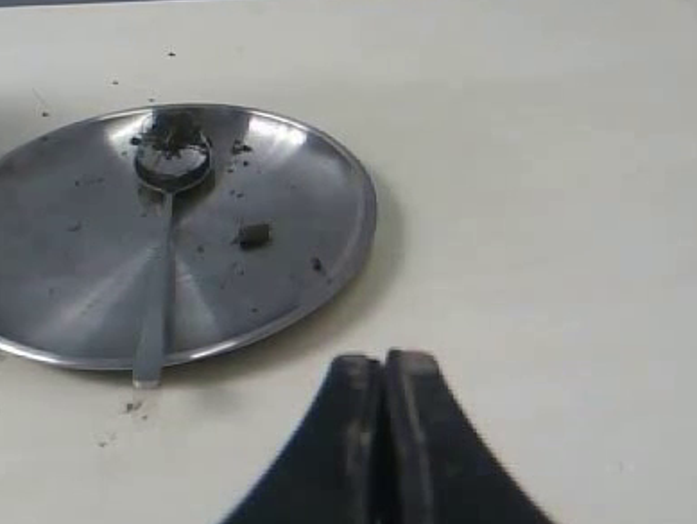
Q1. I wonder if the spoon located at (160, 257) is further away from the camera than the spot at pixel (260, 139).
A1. no

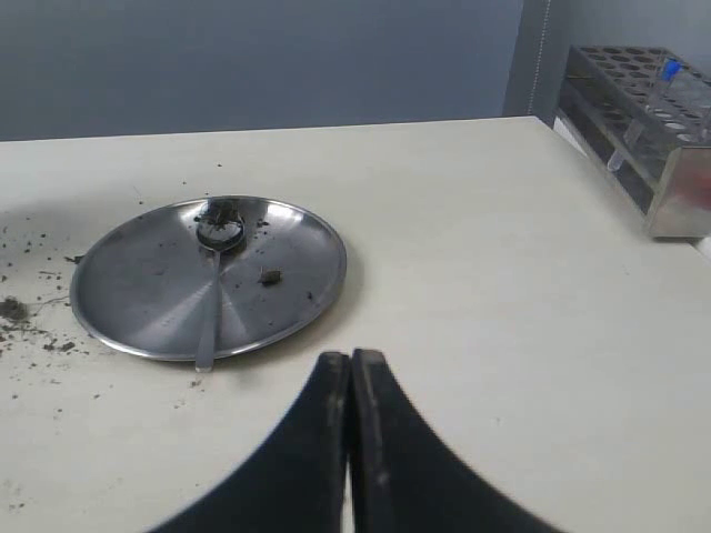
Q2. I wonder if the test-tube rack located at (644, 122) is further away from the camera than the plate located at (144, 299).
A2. yes

